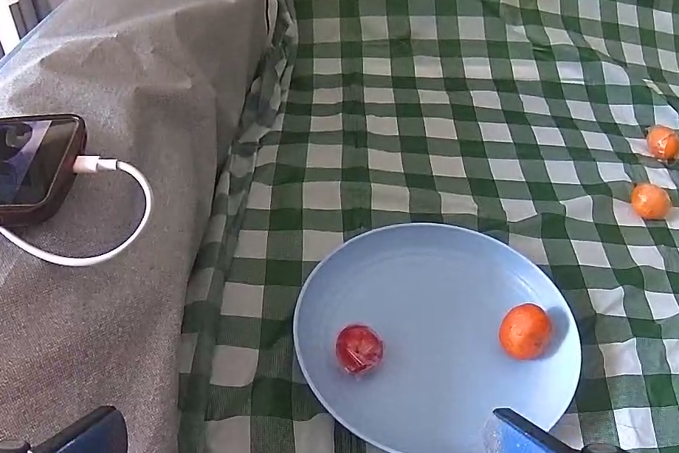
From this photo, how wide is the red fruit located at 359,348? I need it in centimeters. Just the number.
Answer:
3.0
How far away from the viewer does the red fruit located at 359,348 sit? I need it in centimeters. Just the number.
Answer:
34.5
